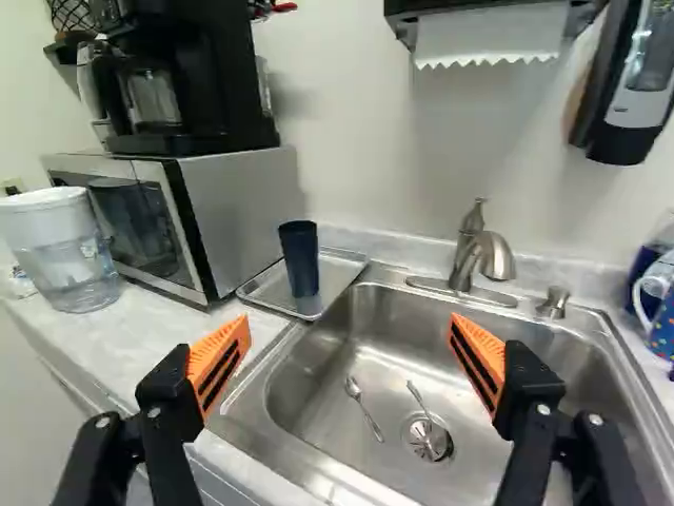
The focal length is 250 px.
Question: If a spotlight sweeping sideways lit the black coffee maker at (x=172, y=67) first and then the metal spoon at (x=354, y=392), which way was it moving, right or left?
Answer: Right

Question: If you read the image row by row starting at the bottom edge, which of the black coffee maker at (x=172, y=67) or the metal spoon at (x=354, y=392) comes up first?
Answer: The metal spoon

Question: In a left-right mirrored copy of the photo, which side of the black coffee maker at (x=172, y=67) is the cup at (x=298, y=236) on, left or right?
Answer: Left

